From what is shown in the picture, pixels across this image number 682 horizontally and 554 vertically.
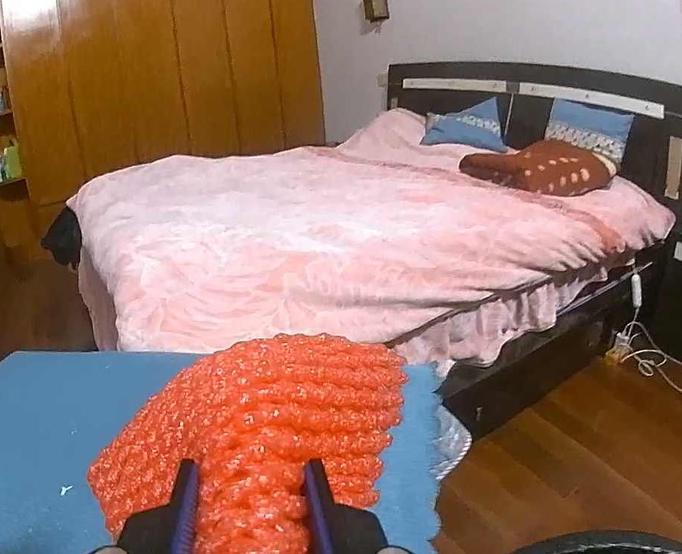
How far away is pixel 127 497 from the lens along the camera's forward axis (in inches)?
4.60

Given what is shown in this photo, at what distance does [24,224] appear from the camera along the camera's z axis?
2.632m

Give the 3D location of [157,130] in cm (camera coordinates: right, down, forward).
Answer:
(-118.9, -104.8, 286.9)

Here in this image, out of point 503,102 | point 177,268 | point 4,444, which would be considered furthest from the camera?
point 503,102

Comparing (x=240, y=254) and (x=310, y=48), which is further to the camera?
(x=310, y=48)

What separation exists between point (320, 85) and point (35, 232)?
94.85 inches

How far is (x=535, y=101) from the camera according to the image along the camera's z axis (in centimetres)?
199.9

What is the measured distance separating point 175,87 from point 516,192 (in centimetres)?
243.2

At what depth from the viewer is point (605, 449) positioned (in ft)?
3.358

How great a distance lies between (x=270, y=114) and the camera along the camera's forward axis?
3.327m

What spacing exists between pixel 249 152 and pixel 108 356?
9.839ft

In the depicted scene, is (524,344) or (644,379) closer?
(524,344)

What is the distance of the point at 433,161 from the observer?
187.6 cm

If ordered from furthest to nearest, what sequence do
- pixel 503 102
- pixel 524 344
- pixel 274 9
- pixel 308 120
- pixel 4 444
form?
pixel 308 120
pixel 274 9
pixel 503 102
pixel 524 344
pixel 4 444

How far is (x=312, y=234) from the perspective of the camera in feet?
2.900

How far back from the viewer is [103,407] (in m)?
0.432

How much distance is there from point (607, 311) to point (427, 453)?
1195 millimetres

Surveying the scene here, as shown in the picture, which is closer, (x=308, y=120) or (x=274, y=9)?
(x=274, y=9)

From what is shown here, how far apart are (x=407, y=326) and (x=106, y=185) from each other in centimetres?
127.1

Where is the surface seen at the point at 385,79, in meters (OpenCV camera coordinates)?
(0.344, -1.341, 2.929)

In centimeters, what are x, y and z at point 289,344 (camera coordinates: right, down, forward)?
(-1.6, 2.2, 14.6)

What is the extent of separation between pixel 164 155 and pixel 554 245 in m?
2.665

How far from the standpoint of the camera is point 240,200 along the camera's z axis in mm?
1196
